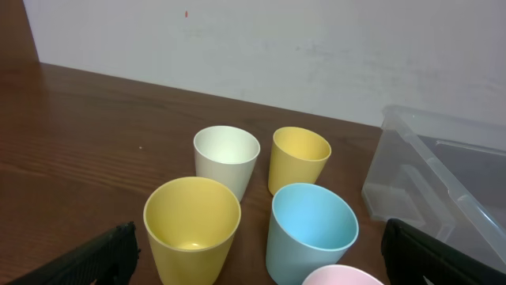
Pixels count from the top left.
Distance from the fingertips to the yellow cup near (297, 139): 271 millimeters.
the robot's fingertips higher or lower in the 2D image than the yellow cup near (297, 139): Lower.
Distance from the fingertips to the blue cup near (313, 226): 195 millimeters.
